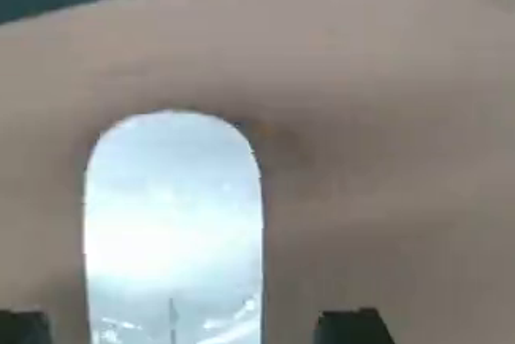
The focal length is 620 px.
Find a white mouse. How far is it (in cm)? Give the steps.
Location: (171, 217)
Opposite edges: (86, 263), (262, 263)
Span in the image = 262 - 86 = 176 px
Real span: about 5.6 cm
Depth = focal length * real span / span in the image = 620 * 5.6 / 176 = 19.7 cm
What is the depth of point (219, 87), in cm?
21.0
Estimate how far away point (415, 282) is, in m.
0.219
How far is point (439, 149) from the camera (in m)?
0.209
